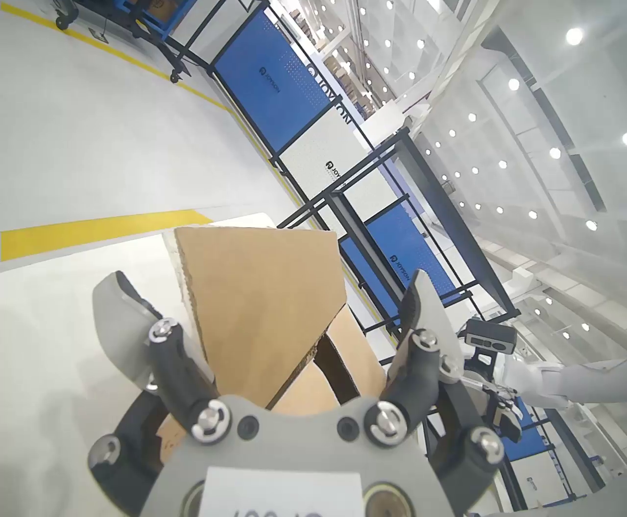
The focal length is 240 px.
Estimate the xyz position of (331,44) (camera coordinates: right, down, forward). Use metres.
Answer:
(0.632, -4.353, 4.459)

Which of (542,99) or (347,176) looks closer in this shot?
(347,176)

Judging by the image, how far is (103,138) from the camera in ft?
3.638

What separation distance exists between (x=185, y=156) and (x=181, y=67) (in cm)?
115.6

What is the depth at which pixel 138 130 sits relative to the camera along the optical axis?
1355 mm

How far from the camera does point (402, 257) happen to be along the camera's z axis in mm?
3031

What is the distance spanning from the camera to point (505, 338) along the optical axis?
33.1 cm

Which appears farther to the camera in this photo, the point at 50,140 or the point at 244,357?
the point at 50,140

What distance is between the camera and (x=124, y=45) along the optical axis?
1.705m

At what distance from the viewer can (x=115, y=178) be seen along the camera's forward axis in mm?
1058

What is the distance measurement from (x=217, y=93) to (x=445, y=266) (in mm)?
3690

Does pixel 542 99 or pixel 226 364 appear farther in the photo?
pixel 542 99

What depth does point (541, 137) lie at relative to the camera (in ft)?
12.432

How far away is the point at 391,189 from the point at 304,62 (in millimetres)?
1846

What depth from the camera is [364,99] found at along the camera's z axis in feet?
16.147

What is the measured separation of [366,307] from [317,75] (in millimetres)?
2960

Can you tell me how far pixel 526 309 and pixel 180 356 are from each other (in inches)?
263.65

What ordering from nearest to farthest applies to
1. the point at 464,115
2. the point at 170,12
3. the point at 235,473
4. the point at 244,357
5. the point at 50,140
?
the point at 235,473
the point at 244,357
the point at 50,140
the point at 170,12
the point at 464,115

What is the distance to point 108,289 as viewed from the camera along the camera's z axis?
0.086m

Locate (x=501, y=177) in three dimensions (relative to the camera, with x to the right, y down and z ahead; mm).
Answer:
(4376, -1851, 4841)

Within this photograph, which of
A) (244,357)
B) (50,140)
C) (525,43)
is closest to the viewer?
(244,357)

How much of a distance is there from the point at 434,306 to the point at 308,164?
3223 mm

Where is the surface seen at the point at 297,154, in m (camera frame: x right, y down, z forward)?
(-0.028, -1.411, 3.046)
